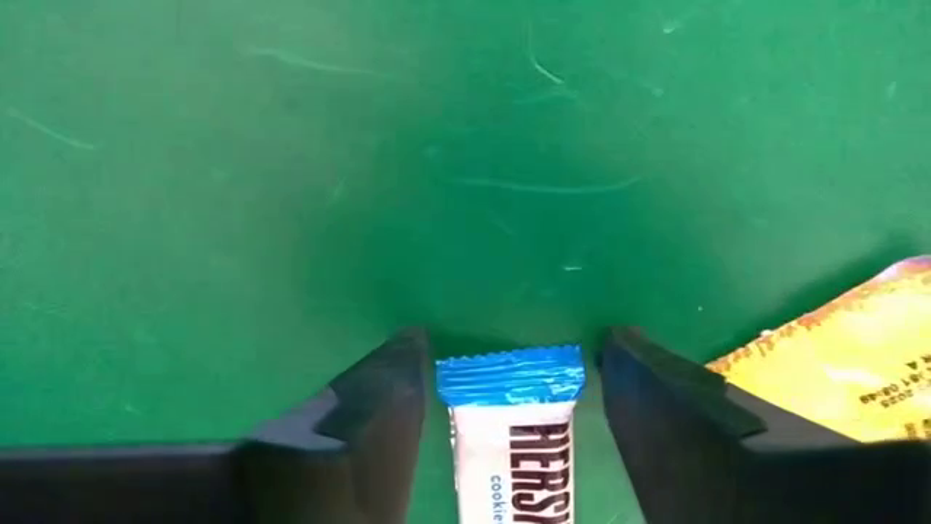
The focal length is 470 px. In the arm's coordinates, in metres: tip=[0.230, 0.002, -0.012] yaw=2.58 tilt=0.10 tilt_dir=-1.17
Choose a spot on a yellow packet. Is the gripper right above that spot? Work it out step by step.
Yellow packet: at (844, 357)
Where the gripper would land: (517, 343)
Gap right in the picture ~ 0.067 m
Gap up in the picture ~ 0.004 m
Picture right, in the arm's axes = (cos(yaw), sin(yaw)) = (cos(2.58), sin(2.58)) = (-0.846, 0.533)
Picture up, in the arm's axes = (-sin(yaw), cos(yaw)) = (-0.533, -0.846)
Move = gap right * picture right + gap up * picture up = 0.067 * (-0.846, 0.533) + 0.004 * (-0.533, -0.846) = (-0.059, 0.032) m
New position = tip + move = (0.230, 0.002) + (-0.059, 0.032) = (0.171, 0.034) m
Length of the move = sqrt((-0.059)**2 + 0.032**2) = 0.067 m
Lined up (within 0.02 m)? 0.067 >= 0.02, so no
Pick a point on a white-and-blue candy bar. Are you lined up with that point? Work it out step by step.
White-and-blue candy bar: at (509, 437)
Where the gripper would land: (517, 343)
Gap right in the picture ~ -0.001 m
Gap up in the picture ~ -0.012 m
Picture right, in the arm's axes = (cos(yaw), sin(yaw)) = (cos(2.58), sin(2.58)) = (-0.846, 0.533)
Picture up, in the arm's axes = (-sin(yaw), cos(yaw)) = (-0.533, -0.846)
Move = gap right * picture right + gap up * picture up = -0.001 * (-0.846, 0.533) + (-0.012) * (-0.533, -0.846) = (0.007, 0.010) m
New position = tip + move = (0.230, 0.002) + (0.007, 0.010) = (0.237, 0.012) m
Length of the move = sqrt(0.007**2 + 0.010**2) = 0.012 m
Lined up (within 0.02 m)? 0.012 < 0.02, so yes
